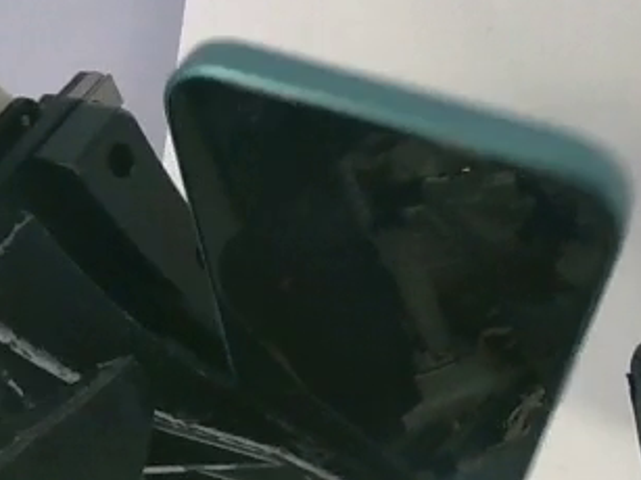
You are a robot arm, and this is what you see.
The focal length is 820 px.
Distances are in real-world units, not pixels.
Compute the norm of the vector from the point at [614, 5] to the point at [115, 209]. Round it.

Around 27cm

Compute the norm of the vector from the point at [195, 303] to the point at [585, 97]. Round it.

Around 24cm

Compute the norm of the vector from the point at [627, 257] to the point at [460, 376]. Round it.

Around 20cm

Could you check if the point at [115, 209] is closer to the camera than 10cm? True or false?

False

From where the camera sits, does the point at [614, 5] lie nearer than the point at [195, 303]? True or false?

False

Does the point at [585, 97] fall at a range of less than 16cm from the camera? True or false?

False

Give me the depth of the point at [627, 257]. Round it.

Around 33cm

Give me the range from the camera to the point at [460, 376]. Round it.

Around 16cm

